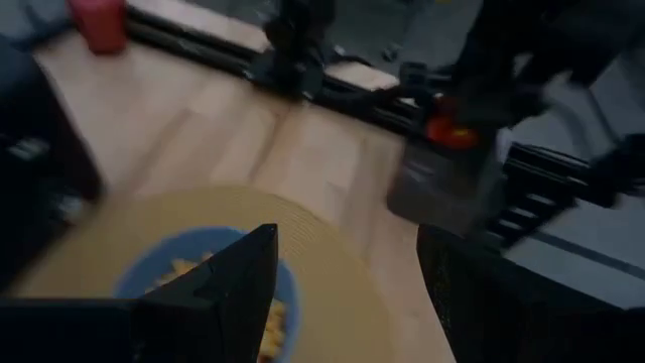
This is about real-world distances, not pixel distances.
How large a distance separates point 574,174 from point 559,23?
42.3cm

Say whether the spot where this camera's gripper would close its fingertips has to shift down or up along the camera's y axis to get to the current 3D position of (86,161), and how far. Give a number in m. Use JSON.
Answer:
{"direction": "up", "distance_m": 0.043}

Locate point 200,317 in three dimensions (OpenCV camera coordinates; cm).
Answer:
(-2.0, 2.2, 5.3)

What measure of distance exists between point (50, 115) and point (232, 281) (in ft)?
1.031

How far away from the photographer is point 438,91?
42.6 centimetres

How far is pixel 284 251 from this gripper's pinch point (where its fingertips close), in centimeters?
29.7

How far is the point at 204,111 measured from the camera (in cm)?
51.4

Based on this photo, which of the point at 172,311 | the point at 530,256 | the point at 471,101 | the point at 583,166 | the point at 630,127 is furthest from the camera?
the point at 630,127

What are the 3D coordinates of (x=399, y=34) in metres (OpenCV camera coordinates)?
(0.665, -1.327, 2.875)

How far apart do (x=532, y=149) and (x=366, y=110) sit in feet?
1.125

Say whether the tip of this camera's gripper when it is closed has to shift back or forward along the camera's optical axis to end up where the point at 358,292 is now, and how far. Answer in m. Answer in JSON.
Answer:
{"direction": "forward", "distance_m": 0.275}

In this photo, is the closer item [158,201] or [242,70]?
[158,201]

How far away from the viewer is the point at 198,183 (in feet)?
1.400

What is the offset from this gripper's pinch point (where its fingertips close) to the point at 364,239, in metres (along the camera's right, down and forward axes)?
(0.043, 0.054, 0.325)

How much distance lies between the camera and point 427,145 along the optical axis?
1.861 feet

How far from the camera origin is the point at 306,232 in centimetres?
41.9

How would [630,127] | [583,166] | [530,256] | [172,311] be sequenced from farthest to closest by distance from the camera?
[630,127] > [530,256] > [583,166] > [172,311]

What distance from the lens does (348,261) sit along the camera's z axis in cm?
40.7

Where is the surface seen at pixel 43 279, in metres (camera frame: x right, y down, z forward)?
(-0.271, 0.092, 0.312)

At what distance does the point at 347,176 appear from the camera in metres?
0.500

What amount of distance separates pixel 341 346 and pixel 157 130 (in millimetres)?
378

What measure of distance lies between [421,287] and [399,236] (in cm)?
7.4

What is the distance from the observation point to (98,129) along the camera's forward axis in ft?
1.445

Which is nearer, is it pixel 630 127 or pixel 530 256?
pixel 530 256

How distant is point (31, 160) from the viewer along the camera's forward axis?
10.63 inches

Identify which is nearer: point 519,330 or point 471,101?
point 519,330

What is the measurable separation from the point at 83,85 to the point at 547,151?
2.723 ft
